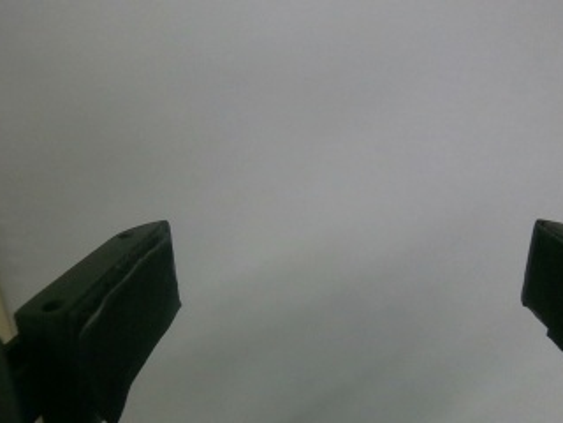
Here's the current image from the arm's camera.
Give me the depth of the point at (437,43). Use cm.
23.1 centimetres
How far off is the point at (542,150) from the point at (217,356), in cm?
23.2 centimetres
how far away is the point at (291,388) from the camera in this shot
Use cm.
18.8 centimetres
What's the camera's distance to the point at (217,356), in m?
0.185 metres
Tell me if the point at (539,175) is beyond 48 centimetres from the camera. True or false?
False
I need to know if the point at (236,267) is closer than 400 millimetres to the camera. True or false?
True
